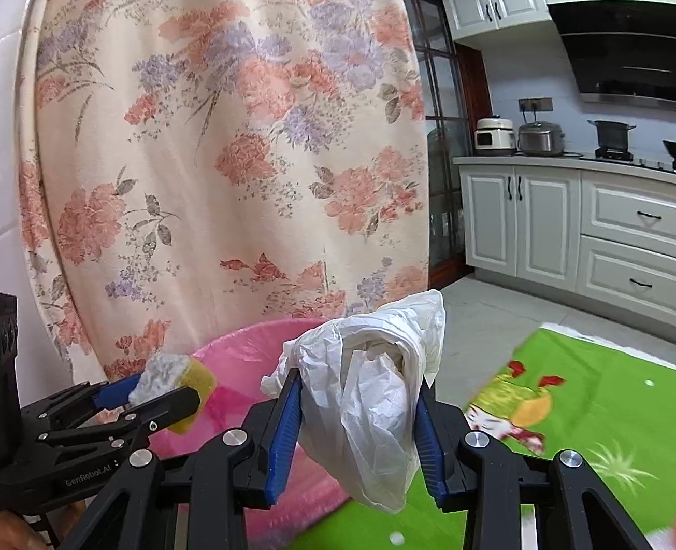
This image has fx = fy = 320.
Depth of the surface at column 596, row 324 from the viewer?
1223 millimetres
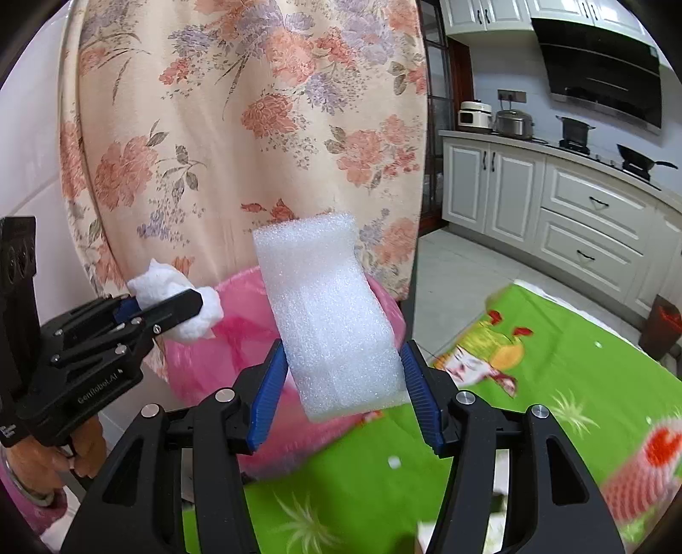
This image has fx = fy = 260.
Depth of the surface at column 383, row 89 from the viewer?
411 millimetres
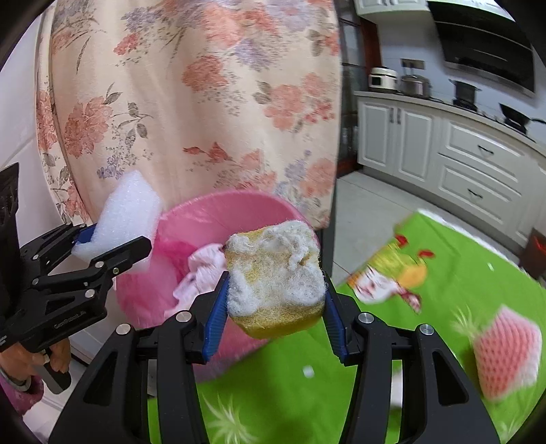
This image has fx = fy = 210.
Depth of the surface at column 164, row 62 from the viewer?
252 millimetres
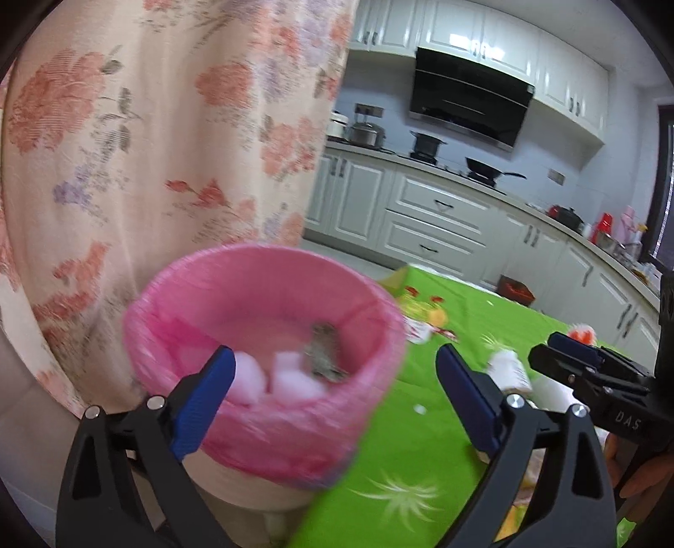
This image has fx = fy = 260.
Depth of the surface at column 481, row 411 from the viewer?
69 millimetres
